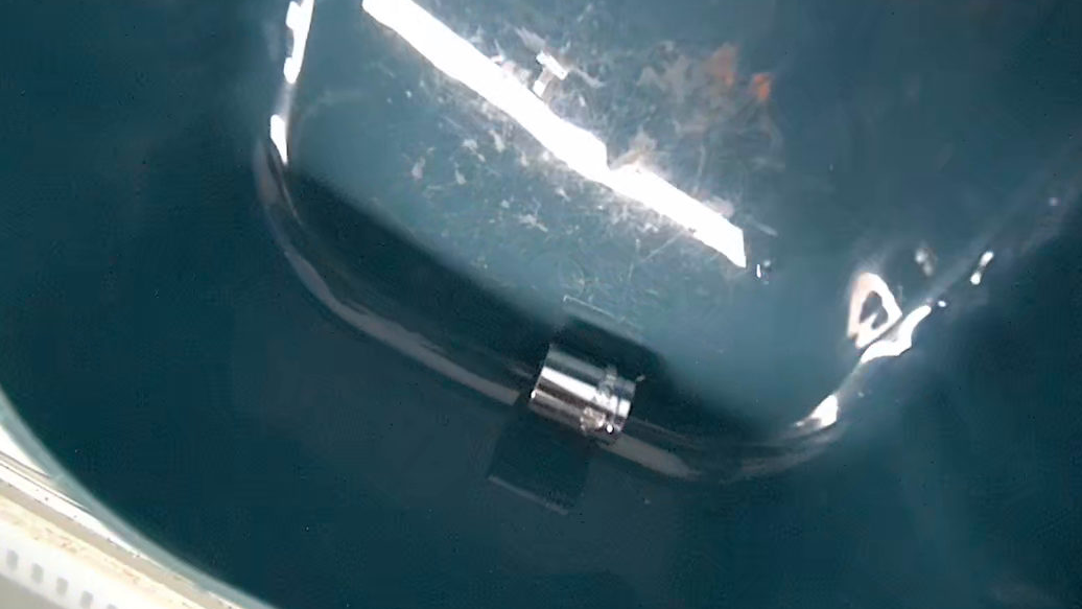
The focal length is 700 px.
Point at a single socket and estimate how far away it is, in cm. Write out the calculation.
Location: (581, 400)
Opposite edges: (537, 376), (628, 415)
Apparent size = √((628 - 537)² + (415 - 376)²) = 99 px
Actual size ≈ 2.1 cm
Distance from the camera = focal length · actual size / apparent size = 700 · 2.1 / 99 = 14.8 cm
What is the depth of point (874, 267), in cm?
12.9
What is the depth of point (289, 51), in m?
0.13
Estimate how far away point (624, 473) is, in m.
0.16
